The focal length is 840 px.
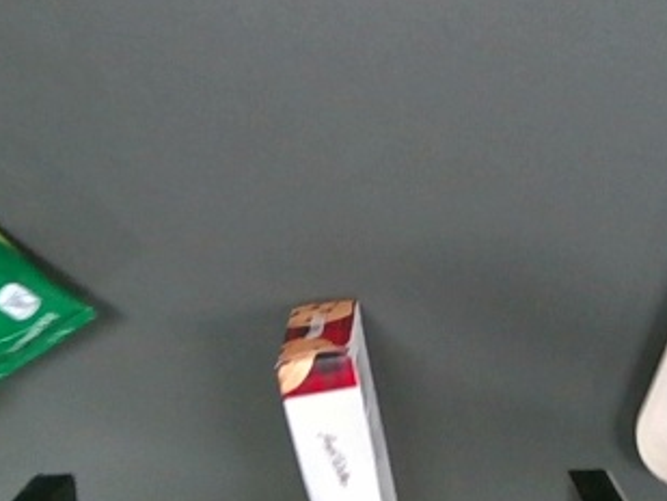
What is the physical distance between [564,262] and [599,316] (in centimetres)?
3.9

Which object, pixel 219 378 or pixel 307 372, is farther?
pixel 219 378

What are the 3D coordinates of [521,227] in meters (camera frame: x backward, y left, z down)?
(-0.468, -0.106, -0.013)

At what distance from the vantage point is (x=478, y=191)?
1.521ft

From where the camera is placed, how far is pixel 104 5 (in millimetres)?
452

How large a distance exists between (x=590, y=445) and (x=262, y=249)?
0.755 ft

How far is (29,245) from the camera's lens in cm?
49.9

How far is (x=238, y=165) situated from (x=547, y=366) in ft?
0.703

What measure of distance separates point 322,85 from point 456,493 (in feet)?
0.864

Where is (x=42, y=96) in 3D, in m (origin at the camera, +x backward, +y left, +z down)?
(-0.471, 0.162, -0.086)

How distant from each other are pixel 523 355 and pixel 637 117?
0.497ft

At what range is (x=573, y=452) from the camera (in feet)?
1.663

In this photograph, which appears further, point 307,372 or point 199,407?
point 199,407

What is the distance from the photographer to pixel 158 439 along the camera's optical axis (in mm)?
530

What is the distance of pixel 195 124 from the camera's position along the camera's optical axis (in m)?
0.468

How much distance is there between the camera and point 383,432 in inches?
20.27

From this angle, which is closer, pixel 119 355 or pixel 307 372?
pixel 307 372

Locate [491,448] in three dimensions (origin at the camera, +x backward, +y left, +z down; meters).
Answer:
(-0.512, -0.096, 0.120)

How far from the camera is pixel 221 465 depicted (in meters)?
0.533

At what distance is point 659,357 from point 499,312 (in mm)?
98

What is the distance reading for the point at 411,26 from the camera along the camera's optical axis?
44.0 centimetres
